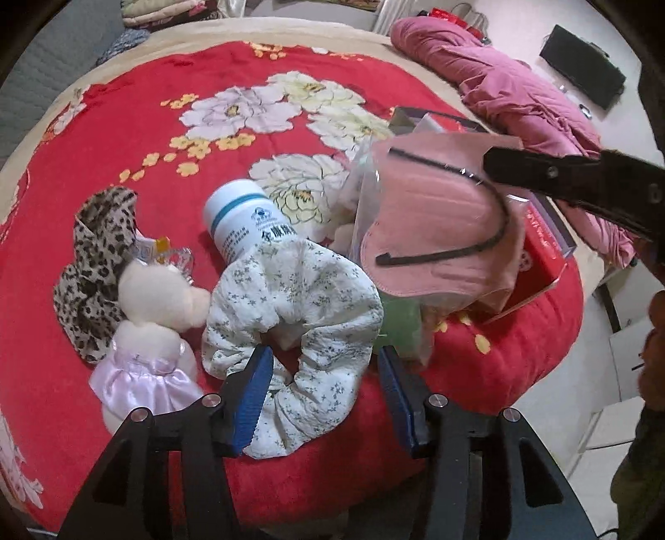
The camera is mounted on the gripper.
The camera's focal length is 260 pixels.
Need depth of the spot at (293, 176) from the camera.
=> Around 0.217 m.
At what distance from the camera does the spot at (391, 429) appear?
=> Maybe 0.135 m.
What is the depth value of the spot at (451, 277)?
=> It's 0.112 m away.
